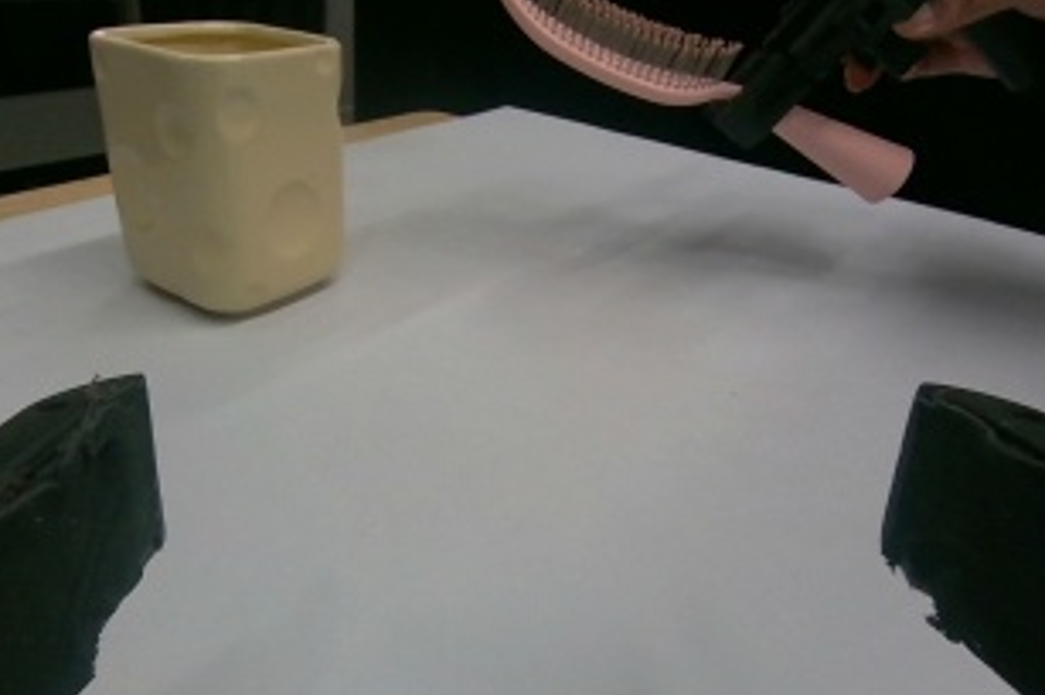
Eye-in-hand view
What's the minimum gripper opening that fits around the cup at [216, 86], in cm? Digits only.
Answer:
9.9
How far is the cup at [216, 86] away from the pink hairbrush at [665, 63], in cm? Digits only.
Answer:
21.3
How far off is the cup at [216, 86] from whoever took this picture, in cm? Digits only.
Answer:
27.1
